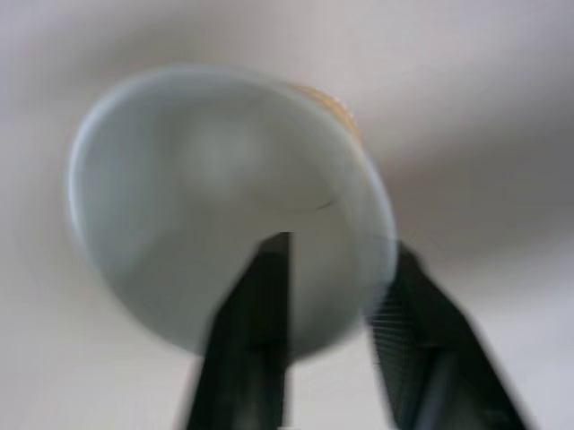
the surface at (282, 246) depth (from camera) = 3.1 in
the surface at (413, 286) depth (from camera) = 2.7 in
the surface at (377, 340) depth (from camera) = 3.0 in
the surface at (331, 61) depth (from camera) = 6.2 in
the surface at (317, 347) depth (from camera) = 3.0 in
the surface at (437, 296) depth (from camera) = 2.7 in
